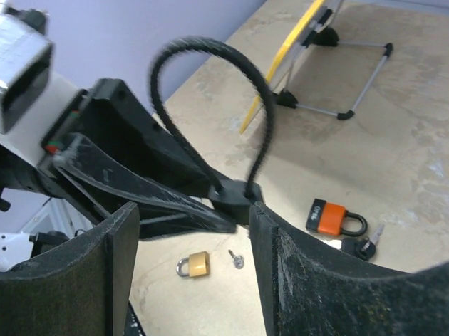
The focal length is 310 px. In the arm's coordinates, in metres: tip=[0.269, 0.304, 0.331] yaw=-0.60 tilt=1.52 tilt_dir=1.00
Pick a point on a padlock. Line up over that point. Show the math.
Padlock: pixel (328, 213)
Where the gripper would land: (322, 318)
Offset right in the image ≈ 0.040 m
Offset up in the image ≈ 0.122 m
Image right, in the arm's axes = (cos(yaw), sin(yaw)) = (cos(-0.60), sin(-0.60)) = (0.825, -0.565)
Image up, in the arm's axes = (-sin(yaw), cos(yaw)) = (0.565, 0.825)
Move = offset right * image right + offset up * image up = 0.040 * (0.825, -0.565) + 0.122 * (0.565, 0.825) = (0.102, 0.078) m
Goal = tip + move = (0.269, 0.304) + (0.102, 0.078) = (0.371, 0.382) m
Length of the move = sqrt(0.102^2 + 0.078^2) = 0.128 m
Already lined up (within 0.02 m)? 0.128 >= 0.02, so no
